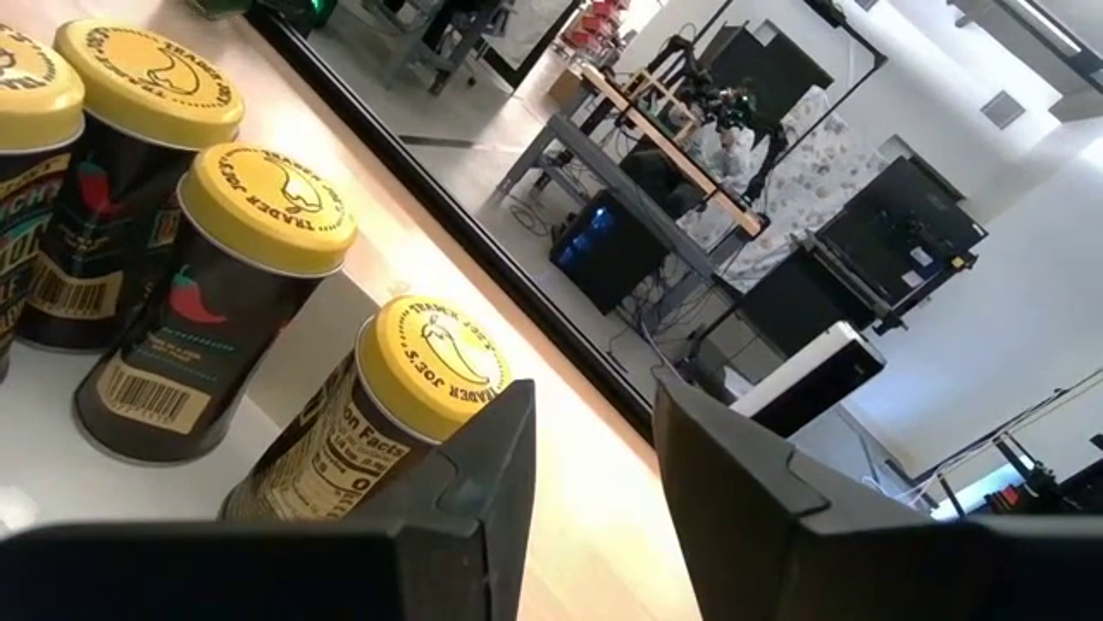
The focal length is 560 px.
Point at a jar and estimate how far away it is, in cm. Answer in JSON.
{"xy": [266, 235], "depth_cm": 15.4}
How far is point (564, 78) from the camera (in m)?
4.014
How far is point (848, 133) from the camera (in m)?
3.669
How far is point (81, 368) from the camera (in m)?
0.200
